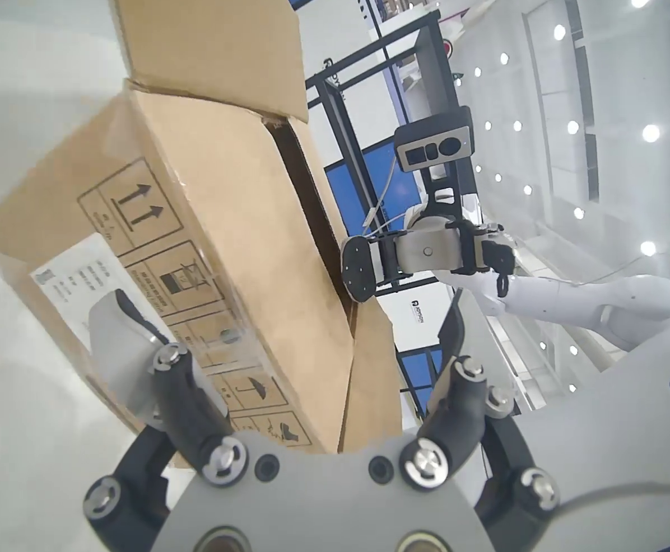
### Can you measure the spot at 201,164 to the spot at 61,83?
A: 240 millimetres B: 517 millimetres
A

### Does the gap between the lens and the spot at 492,84 exceed 4000 millimetres?
A: Yes B: No
A

### Work out whether the spot at 70,122 or the spot at 167,73 is the more distant one.
A: the spot at 167,73 B: the spot at 70,122
B

### Between the spot at 201,164 and the spot at 108,332, which is further from where the shot was taken?
A: the spot at 201,164 B: the spot at 108,332
A

### How far off is the spot at 562,368 from whoever took this picture?
A: 5045 millimetres B: 8995 millimetres
A

### Compute the norm of the vector from the spot at 167,73 to the spot at 108,332.
A: 57 millimetres B: 102 millimetres
B

### Camera distance of the spot at 61,83?
A: 207 millimetres B: 114 millimetres
A

